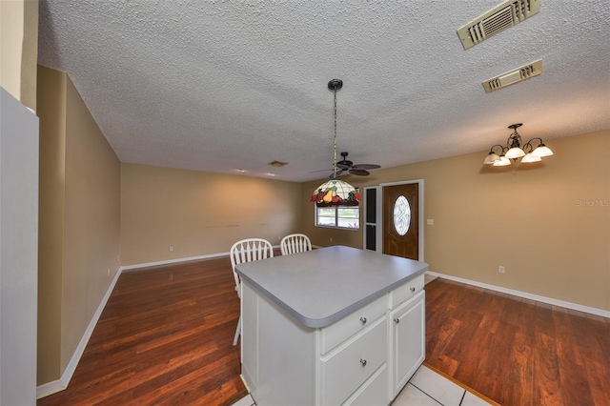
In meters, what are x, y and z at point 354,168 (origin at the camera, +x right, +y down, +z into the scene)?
(0.67, -0.48, 2.73)

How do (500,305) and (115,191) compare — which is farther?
(115,191)

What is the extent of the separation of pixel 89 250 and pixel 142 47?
6.77ft

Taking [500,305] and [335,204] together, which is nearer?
[335,204]

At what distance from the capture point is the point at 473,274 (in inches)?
137

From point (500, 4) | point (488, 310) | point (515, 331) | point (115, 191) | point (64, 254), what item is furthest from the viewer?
point (115, 191)

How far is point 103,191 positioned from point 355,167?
344 centimetres

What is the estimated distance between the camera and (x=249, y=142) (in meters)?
2.95

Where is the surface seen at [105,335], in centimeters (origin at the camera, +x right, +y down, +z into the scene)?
(-207, 138, 207)

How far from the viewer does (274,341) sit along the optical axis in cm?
117

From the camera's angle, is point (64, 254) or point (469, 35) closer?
point (469, 35)

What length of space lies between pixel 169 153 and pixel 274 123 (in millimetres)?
2423

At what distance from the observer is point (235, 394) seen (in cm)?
147

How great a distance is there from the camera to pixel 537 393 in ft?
4.81

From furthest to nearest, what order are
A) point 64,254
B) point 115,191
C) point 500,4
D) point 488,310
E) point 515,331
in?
point 115,191 > point 488,310 > point 515,331 > point 64,254 > point 500,4

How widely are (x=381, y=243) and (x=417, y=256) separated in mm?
823

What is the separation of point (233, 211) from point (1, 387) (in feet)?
17.2

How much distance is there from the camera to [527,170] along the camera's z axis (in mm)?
3006

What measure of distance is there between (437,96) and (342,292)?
1.85 m

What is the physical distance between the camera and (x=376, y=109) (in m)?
2.00

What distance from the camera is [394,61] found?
53.5 inches

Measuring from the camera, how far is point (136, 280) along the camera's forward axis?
142 inches

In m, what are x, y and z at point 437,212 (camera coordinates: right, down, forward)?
(2.61, 0.18, 3.92)
